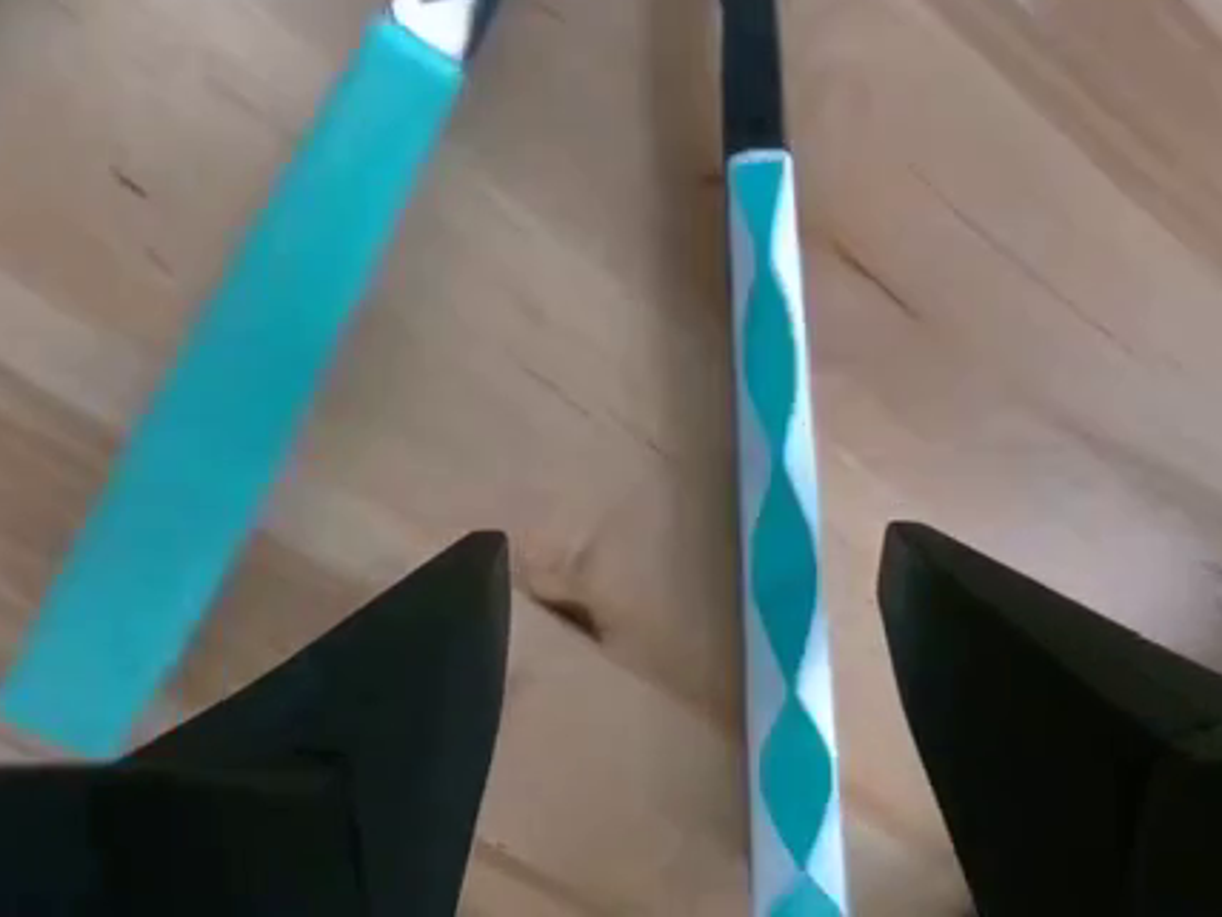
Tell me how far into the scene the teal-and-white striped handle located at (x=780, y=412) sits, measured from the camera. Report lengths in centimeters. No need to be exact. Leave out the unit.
11
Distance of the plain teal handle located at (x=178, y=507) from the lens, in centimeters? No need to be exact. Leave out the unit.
12
